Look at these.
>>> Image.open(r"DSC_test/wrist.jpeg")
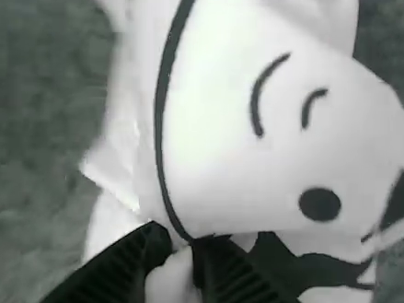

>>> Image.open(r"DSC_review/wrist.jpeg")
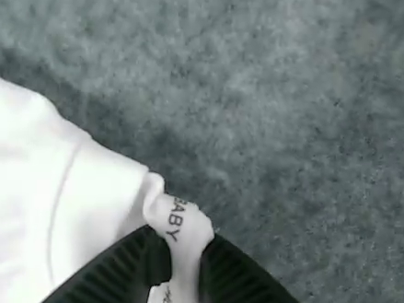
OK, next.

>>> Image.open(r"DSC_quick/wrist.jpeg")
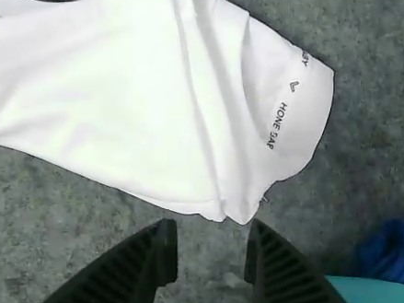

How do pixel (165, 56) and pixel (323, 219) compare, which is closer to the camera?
pixel (165, 56)
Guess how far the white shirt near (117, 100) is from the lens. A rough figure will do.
21 centimeters
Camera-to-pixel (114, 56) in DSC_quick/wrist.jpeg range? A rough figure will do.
21 centimeters
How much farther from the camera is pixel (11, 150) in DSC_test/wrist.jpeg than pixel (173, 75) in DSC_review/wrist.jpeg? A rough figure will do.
5 centimeters
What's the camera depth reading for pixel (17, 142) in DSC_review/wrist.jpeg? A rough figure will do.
12 centimeters
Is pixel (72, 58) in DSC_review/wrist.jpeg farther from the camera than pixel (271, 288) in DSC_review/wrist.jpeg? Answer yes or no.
yes
